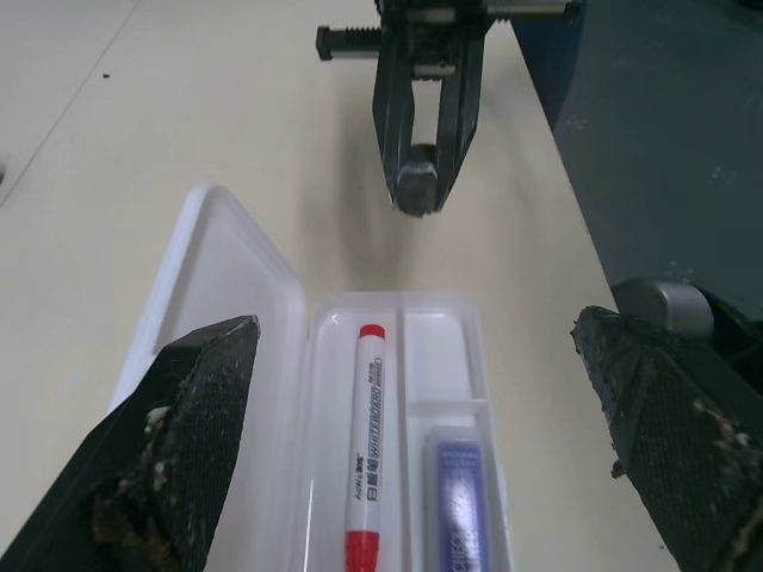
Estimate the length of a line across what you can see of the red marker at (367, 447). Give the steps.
Actual size ≈ 1.3 cm
Edge pixels: (350, 447), (381, 448)
Apparent size = √((381 - 350)² + (448 - 447)²) = 31 px
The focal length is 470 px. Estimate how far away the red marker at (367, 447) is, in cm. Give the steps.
Depth = focal length × actual size / apparent size = 470 × 1.3 / 31 = 19.7 cm
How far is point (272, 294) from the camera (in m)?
0.217
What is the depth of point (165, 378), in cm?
7.0
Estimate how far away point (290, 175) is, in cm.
29.3
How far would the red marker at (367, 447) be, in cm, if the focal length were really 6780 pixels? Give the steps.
Depth = focal length × actual size / apparent size = 6780 × 1.3 / 31 = 284.3 cm
